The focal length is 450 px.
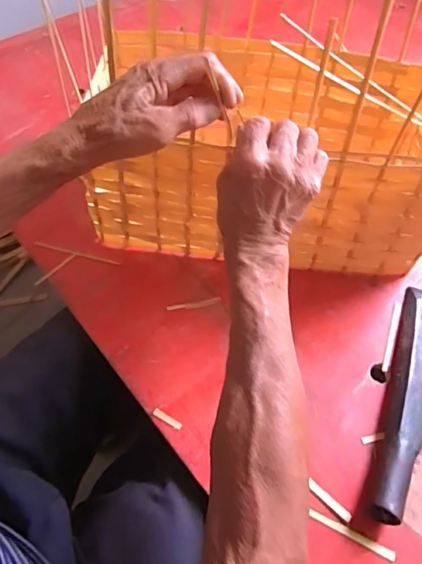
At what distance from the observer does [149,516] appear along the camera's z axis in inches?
17.92

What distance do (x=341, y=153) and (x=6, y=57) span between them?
696mm

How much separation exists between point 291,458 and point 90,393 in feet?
1.118

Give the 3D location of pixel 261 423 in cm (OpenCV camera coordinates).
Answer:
(3.7, 10.1, 33.6)

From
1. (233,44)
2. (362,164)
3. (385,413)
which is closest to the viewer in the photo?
(362,164)

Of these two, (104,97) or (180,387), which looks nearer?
(104,97)

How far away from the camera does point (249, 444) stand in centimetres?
33.2

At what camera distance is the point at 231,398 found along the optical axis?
0.353 meters

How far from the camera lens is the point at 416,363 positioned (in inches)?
19.95

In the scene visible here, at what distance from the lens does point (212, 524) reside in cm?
32.9

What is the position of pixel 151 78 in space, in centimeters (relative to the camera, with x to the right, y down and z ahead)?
(-4.6, -15.6, 33.2)

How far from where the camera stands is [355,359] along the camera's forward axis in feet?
1.753

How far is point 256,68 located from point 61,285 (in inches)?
14.93

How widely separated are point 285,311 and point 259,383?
6.6 centimetres

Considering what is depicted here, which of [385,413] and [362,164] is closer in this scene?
[362,164]

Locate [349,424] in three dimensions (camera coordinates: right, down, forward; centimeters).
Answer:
(14.7, 14.9, 49.0)

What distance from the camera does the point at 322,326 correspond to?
1.822 feet

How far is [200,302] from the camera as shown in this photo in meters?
0.567

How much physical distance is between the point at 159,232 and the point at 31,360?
8.33 inches

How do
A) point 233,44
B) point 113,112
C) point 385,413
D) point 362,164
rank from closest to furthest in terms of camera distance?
point 113,112
point 362,164
point 385,413
point 233,44

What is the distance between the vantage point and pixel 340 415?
494 millimetres

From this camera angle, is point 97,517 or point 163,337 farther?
point 163,337

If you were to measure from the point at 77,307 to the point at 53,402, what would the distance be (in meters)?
0.112
